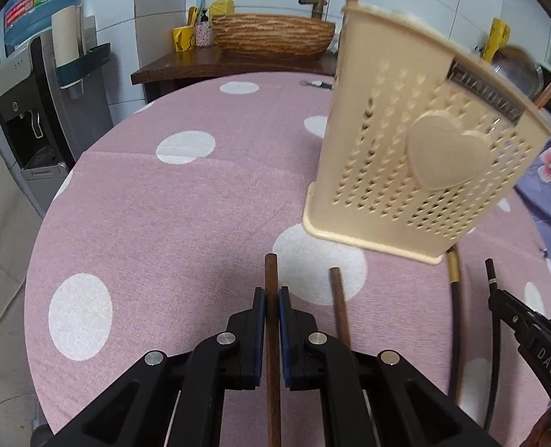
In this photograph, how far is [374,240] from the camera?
17.1 cm

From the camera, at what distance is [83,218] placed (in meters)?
0.168

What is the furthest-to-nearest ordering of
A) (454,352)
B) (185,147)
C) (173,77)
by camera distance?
(173,77) > (185,147) > (454,352)

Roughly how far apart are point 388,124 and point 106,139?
33.6cm

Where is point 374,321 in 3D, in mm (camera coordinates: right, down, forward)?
(68, 66, 139)

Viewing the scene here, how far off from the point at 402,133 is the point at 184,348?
0.554 feet

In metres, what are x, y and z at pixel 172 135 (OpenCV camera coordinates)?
(-0.126, -0.109, 0.253)

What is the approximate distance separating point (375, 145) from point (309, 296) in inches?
4.00

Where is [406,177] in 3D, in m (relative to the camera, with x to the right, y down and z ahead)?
(0.077, -0.028, 0.120)

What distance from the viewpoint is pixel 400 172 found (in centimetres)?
11.7

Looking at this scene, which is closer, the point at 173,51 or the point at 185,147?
the point at 185,147

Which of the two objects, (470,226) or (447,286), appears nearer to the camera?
(470,226)

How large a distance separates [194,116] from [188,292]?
249 mm

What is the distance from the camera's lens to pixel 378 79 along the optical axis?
8.1 cm

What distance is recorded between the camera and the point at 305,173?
0.225 m

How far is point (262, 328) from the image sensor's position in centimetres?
8.6

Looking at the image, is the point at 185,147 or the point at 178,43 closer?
the point at 185,147

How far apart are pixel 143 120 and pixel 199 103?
91mm

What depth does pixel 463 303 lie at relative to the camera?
0.468 feet

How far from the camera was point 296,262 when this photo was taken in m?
0.163

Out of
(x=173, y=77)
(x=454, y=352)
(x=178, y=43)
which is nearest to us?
(x=454, y=352)

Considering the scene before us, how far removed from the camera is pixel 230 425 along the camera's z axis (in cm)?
9.3

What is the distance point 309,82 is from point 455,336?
19.21 inches
